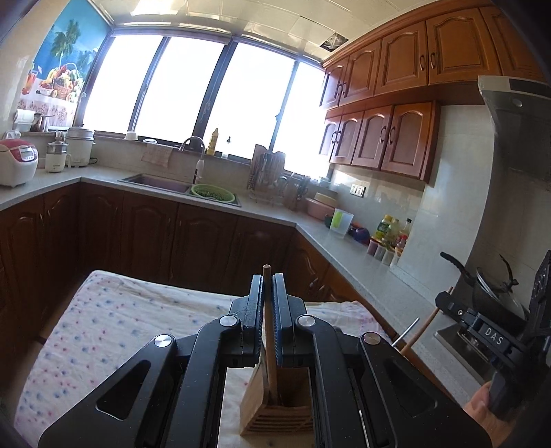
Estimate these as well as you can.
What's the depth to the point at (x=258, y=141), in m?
Roughly 1.807 m
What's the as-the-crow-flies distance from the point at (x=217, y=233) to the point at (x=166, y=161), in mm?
Roughly 790 mm
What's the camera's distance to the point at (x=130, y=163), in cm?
Roughly 143.4 cm
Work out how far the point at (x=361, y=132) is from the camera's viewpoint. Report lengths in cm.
Roughly 121.0 cm
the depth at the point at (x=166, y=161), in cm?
Roughly 149.3 cm
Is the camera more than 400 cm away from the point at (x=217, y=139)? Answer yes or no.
No
